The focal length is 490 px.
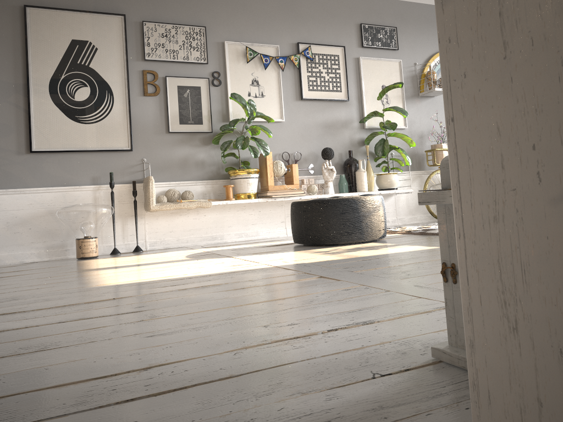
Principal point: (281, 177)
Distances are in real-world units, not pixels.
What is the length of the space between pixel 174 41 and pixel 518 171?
4425mm

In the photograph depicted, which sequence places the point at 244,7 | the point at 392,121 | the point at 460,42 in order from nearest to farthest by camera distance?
the point at 460,42 → the point at 244,7 → the point at 392,121

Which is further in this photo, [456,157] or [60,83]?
[60,83]

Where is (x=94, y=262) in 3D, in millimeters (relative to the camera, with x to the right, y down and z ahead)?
(-1342, 609, 3497)

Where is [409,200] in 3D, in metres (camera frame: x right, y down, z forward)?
(1.46, 0.26, 5.55)

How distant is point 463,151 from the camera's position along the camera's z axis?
55 cm

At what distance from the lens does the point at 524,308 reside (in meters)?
0.49

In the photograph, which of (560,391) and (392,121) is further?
(392,121)

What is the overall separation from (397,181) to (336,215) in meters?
1.93

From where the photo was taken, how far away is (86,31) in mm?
4225

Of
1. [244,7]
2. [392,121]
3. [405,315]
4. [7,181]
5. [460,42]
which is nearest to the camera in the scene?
[460,42]

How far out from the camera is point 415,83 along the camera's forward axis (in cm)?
573

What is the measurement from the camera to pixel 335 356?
991 mm

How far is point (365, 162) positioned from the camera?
4971 mm

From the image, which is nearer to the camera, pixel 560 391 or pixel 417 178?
pixel 560 391

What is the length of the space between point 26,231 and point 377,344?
12.0 ft

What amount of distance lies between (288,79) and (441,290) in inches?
147

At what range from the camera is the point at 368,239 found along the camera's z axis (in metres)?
3.46

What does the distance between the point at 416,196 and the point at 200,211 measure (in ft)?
8.33

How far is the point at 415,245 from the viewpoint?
10.2ft

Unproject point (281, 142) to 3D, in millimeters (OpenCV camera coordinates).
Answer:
(-3, -358, 4940)

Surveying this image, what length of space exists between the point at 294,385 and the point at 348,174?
14.1 ft

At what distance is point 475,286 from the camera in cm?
55
